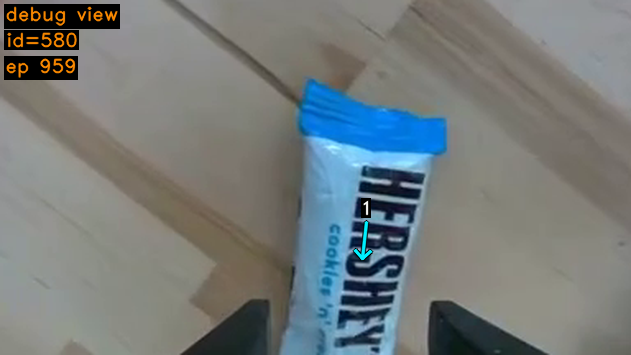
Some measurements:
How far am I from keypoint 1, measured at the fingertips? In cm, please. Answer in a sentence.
Distance is 1.7 centimeters.

